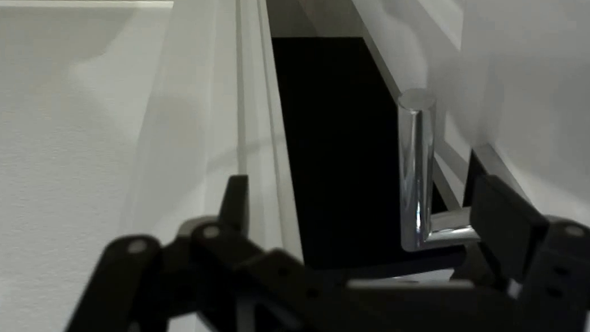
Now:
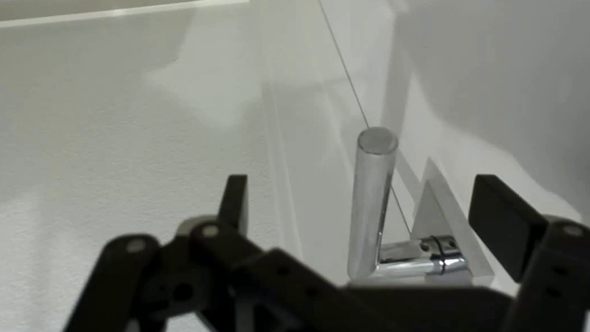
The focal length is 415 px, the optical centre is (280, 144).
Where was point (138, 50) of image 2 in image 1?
[67, 41]
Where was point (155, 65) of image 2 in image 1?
[79, 57]
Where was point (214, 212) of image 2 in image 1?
[94, 204]
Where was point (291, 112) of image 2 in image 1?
[168, 104]
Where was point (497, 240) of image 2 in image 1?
on the gripper
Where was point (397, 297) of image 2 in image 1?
on the gripper
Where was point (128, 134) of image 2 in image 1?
[29, 121]
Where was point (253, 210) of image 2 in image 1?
[135, 205]
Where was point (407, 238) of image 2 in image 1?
hidden
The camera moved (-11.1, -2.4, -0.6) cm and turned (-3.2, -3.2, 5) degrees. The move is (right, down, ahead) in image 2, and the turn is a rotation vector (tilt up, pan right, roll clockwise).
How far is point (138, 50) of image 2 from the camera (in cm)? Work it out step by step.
In image 1: (67, 41)
Lens distortion: small
Without the rotation = (67, 41) rotated by (3.2, 3.2, -5) degrees = (84, 37)
Parallax in x = 84 − 138 = -54 px
Pixels from centre = 84 − 280 = -196 px
Depth = (focal length × move right − pixels from centre × move ahead) ÷ parallax = (415 × (-11.1) − (-196) × (-0.6)) ÷ (-54) = (-4606.5 − 117.6) ÷ (-54) = -4724.1 ÷ (-54) = 87.5 cm
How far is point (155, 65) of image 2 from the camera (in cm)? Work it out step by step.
In image 1: (79, 57)
Lens distortion: small
Without the rotation = (79, 57) rotated by (3.2, 3.2, -5) degrees = (97, 52)
Parallax in x = 97 − 155 = -58 px
Pixels from centre = 97 − 280 = -183 px
Depth = (focal length × move right − pixels from centre × move ahead) ÷ parallax = (415 × (-11.1) − (-183) × (-0.6)) ÷ (-58) = (-4606.5 − 109.8) ÷ (-58) = -4716.3 ÷ (-58) = 81.3 cm
